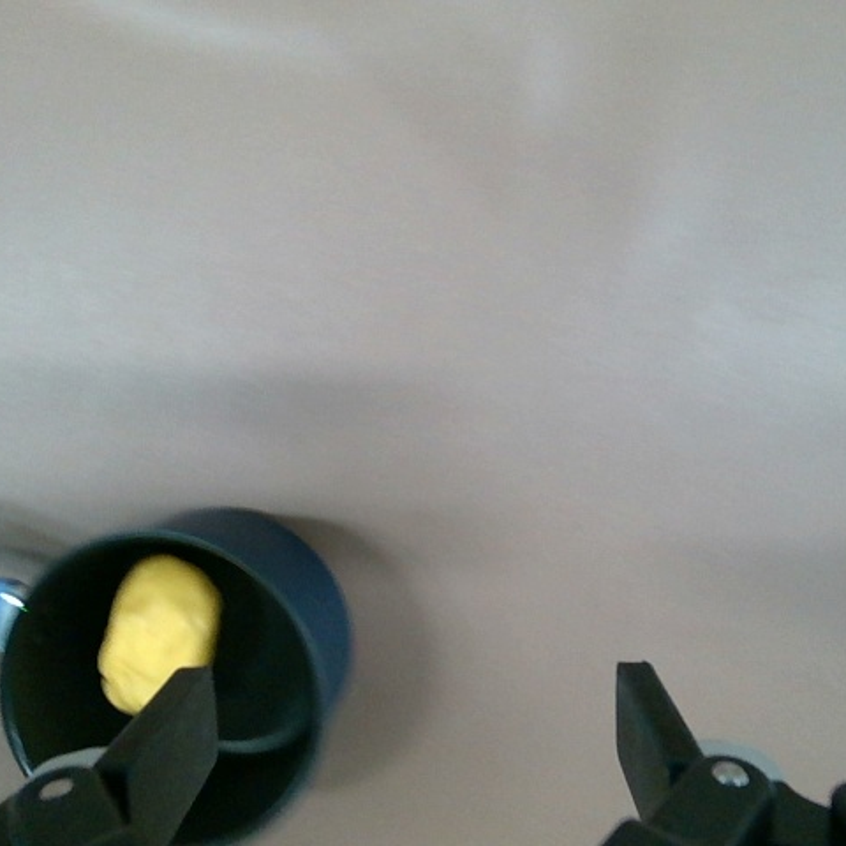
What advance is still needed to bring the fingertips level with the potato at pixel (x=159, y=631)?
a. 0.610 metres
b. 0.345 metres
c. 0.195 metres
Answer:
c. 0.195 metres
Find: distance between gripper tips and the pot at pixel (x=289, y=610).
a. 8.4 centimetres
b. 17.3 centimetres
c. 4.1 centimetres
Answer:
b. 17.3 centimetres
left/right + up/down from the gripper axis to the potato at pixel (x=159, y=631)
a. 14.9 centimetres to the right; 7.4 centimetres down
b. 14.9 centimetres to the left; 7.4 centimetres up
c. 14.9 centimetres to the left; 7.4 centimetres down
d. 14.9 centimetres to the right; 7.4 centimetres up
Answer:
c. 14.9 centimetres to the left; 7.4 centimetres down
